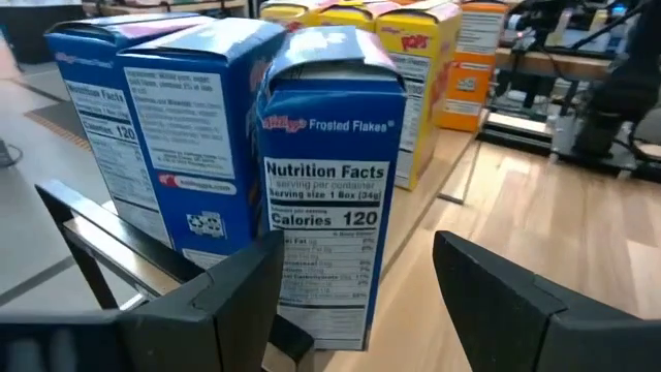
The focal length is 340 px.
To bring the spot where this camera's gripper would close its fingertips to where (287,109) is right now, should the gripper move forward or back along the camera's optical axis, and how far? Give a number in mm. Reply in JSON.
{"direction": "back", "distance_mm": 24}

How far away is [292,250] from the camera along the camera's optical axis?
0.11m

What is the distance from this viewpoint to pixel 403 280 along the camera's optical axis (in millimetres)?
378

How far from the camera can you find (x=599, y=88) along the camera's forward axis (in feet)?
1.80

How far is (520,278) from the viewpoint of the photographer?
2.83 inches

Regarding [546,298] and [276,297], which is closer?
[546,298]

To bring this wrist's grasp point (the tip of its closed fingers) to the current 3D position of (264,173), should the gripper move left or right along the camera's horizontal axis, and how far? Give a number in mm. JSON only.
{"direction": "left", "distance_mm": 30}

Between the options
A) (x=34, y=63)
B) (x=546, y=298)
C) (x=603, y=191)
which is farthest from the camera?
(x=34, y=63)

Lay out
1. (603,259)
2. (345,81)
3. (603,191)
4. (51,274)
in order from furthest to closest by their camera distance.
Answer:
(51,274)
(603,191)
(603,259)
(345,81)

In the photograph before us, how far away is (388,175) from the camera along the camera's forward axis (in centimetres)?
9.6

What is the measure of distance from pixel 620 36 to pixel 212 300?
6.778 ft

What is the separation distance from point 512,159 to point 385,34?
516mm

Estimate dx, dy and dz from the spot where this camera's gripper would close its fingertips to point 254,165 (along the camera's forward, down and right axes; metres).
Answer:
(0.026, -0.028, -0.042)

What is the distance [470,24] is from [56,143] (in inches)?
120.54

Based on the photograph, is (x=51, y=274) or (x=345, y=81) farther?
(x=51, y=274)

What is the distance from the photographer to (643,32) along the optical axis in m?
0.49

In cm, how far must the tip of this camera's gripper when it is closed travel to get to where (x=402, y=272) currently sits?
29.8

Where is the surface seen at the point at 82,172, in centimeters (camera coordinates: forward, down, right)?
(212.3, -10.7, -160.6)

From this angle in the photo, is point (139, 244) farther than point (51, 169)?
No

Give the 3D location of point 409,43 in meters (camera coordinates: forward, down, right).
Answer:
(0.210, -0.091, 0.049)

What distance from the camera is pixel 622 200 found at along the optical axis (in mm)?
518

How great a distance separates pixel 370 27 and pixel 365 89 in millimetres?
155

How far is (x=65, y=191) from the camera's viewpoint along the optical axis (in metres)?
0.20

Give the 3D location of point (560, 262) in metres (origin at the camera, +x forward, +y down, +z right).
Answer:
(0.404, 0.091, 0.278)

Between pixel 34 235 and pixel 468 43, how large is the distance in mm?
2059

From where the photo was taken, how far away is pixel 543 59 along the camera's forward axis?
1.45 m

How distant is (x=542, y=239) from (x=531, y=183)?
0.15 metres
